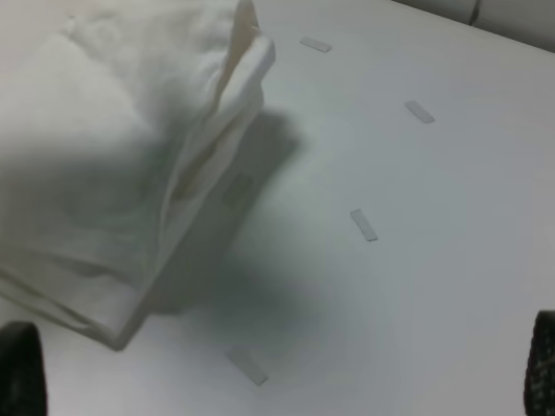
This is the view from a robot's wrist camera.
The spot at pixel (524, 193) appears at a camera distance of 0.496 m.
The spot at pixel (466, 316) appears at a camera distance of 0.414 m.
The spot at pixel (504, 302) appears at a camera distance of 0.424 m.
